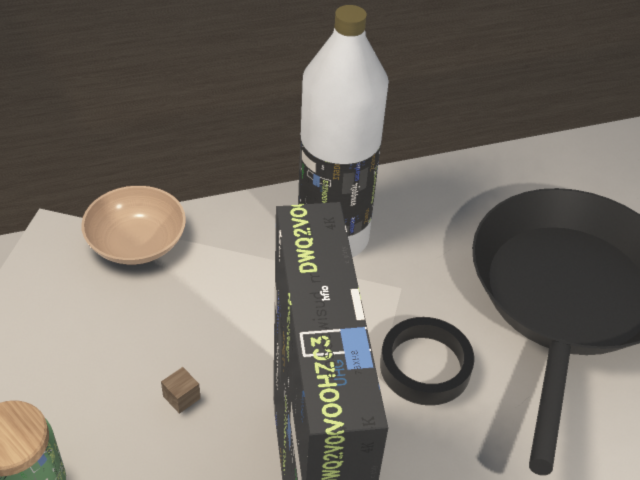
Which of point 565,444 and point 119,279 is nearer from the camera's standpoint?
point 565,444

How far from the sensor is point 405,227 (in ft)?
3.73

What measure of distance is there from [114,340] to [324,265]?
38.5 centimetres

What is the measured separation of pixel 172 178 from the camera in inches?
92.34

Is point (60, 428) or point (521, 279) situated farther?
point (521, 279)

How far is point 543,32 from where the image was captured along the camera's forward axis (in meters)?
2.85

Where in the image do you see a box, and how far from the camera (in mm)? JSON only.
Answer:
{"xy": [323, 353], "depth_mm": 650}

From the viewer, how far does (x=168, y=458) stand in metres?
0.91

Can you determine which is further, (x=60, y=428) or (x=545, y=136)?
(x=545, y=136)

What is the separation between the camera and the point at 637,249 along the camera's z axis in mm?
1107

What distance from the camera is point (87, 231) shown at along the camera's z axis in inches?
42.27

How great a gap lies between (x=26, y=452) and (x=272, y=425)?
0.814 feet

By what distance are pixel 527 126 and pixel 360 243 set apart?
1575mm

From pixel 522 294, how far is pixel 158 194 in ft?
1.46

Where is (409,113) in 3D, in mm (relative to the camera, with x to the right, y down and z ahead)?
(246, -348, 2561)

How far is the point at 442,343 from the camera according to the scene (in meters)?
1.02

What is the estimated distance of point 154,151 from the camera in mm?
2410

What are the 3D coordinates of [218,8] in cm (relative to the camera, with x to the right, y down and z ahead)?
(-31.2, -71.2, 286.2)
